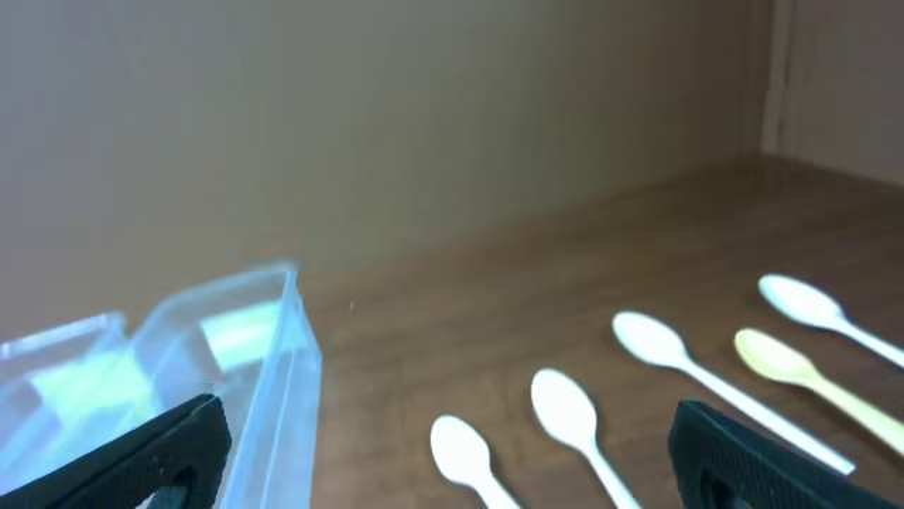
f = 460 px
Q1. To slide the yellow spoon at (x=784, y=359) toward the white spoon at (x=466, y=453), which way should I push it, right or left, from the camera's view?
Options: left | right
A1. left

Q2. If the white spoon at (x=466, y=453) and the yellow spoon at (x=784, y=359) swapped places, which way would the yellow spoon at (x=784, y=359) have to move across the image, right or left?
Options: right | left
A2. left

